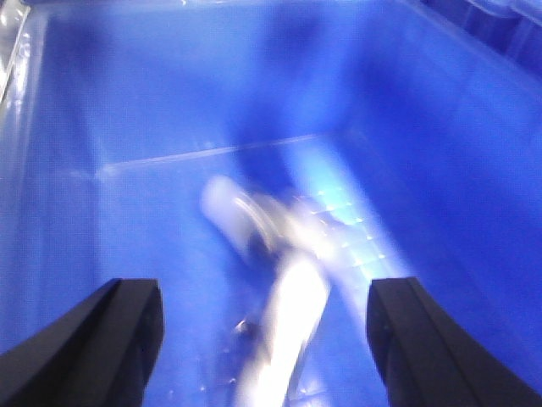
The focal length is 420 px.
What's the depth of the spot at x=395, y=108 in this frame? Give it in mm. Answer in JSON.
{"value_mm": 388}
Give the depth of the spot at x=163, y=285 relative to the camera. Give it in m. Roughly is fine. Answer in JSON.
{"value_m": 0.33}
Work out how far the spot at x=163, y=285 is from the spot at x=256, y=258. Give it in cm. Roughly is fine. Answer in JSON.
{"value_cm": 8}
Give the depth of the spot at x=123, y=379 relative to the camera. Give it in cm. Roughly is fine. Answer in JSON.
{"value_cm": 8}
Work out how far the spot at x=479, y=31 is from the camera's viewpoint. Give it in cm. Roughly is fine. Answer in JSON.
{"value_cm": 43}
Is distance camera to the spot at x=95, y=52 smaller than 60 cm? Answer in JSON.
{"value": true}
